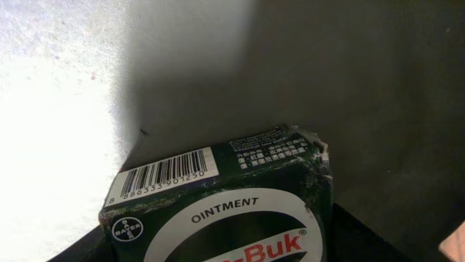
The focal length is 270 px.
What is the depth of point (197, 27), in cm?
7.5
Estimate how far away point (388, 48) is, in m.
0.086
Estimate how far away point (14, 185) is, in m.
0.084
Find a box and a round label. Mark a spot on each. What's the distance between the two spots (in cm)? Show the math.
Box: pixel (219, 210), depth ≈ 7.2 cm
Round label: pixel (127, 229), depth ≈ 7.0 cm
Difference across the image ≈ 2.4 cm
Depth difference = 7.2 - 7.0 = 0.2 cm
Distance = √(difference across the image² + depth difference²) = √(2.4² + 0.2²) = 2.4 cm
